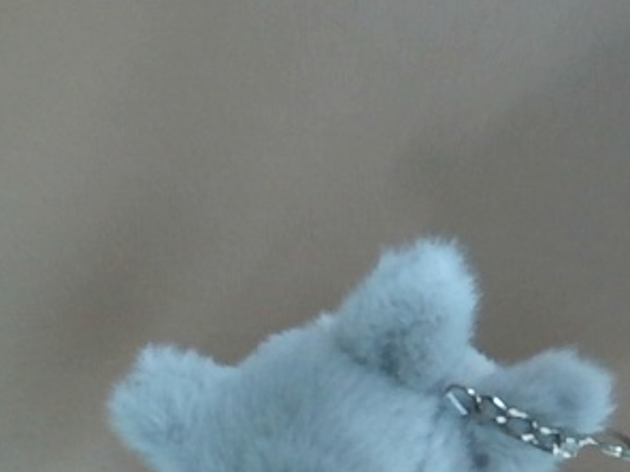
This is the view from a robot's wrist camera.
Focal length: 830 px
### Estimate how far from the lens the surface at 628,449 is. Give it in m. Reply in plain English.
The z-distance from the camera to the surface at 628,449 is 0.290 m.

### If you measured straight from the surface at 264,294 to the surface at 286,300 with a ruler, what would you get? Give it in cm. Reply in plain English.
Going straight from the surface at 264,294 to the surface at 286,300 covers 0.8 cm.

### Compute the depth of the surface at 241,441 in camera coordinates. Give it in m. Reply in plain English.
The surface at 241,441 appears at a camera distance of 0.147 m.

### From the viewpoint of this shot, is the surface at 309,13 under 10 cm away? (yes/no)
No

